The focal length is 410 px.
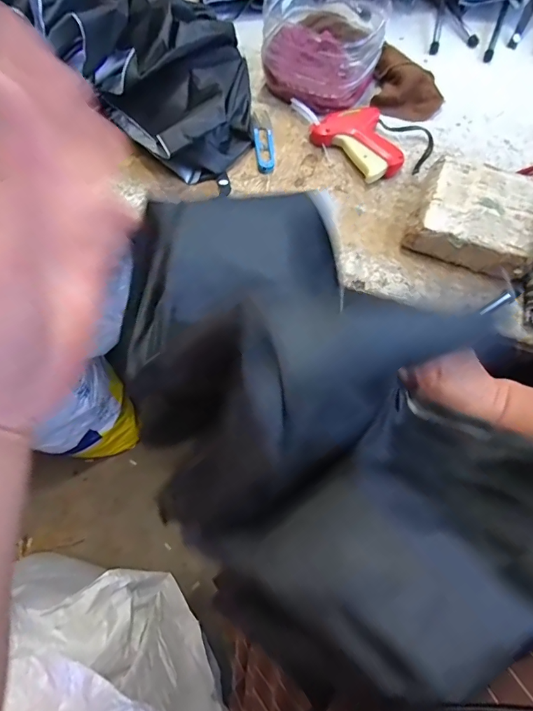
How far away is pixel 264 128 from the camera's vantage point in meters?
0.59

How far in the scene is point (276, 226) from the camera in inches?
10.61

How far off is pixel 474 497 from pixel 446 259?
35.3 cm

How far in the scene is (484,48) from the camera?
660 millimetres

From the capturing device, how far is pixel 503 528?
0.19 m

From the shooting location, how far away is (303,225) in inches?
11.49

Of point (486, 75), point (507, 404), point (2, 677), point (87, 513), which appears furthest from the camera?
point (87, 513)

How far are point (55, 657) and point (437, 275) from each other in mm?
724

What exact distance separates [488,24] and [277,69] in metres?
0.40

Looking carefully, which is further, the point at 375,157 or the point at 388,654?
the point at 375,157

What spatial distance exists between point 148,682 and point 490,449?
2.121 feet

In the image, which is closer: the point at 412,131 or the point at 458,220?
the point at 458,220

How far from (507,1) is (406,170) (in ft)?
1.28

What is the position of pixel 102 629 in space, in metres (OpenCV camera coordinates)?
(-0.268, 0.446, 0.663)

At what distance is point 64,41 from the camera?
47.7cm

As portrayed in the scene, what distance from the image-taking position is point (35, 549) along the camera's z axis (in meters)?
1.11

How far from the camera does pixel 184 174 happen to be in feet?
1.79

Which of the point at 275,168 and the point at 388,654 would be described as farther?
the point at 275,168

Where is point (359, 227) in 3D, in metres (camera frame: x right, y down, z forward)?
(0.118, -0.163, 0.517)

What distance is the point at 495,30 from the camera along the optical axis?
68.0cm

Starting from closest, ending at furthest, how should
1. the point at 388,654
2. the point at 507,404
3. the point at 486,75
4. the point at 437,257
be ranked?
the point at 388,654, the point at 507,404, the point at 437,257, the point at 486,75

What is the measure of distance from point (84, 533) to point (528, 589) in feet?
4.00

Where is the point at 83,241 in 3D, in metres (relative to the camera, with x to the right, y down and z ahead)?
(-0.090, -0.056, 0.200)
